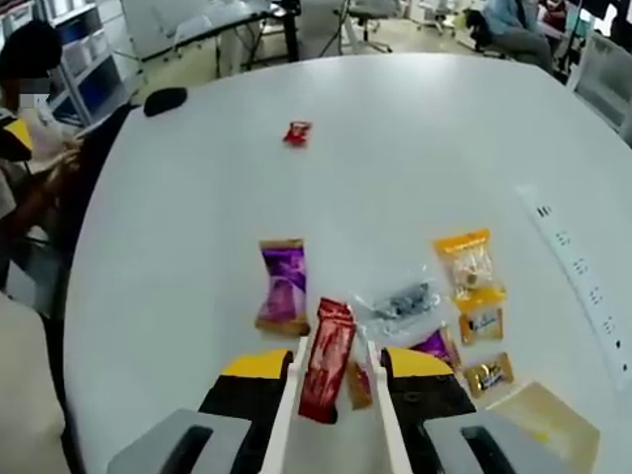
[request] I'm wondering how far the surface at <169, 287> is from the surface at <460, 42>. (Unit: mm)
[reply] 4165 mm
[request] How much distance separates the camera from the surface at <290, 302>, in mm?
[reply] 208 mm
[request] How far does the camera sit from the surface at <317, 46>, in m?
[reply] 1.947 m
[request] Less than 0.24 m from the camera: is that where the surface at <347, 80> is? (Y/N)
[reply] N
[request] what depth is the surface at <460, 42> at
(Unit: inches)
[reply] 105.3 in
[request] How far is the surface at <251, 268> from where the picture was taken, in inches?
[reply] 9.6 in
